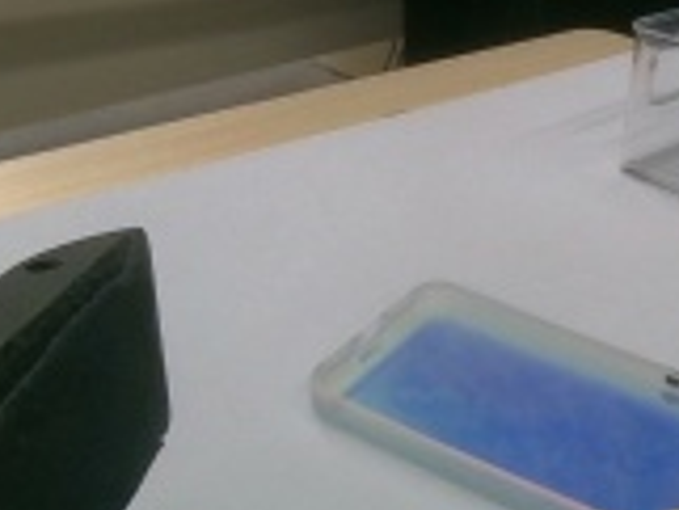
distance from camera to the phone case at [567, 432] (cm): 27
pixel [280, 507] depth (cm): 25
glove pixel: not in the image
